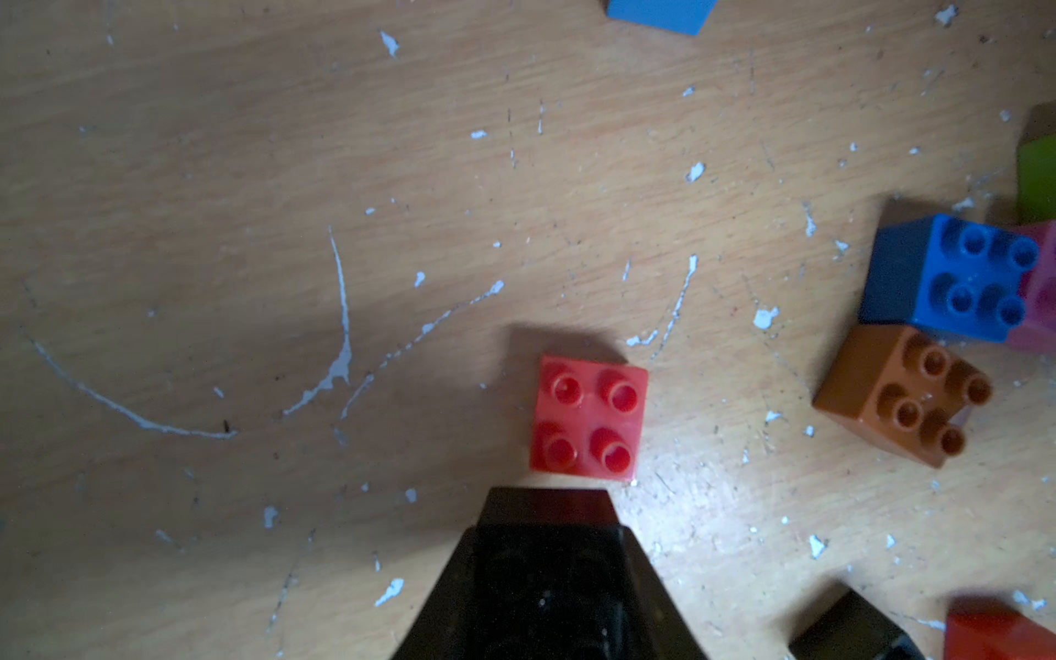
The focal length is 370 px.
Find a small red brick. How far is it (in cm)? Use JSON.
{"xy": [588, 416], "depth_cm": 10.8}
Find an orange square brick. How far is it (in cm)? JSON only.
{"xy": [896, 394], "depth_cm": 11.3}
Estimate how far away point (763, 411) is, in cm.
13.1
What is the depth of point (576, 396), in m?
0.105
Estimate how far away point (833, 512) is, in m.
0.134
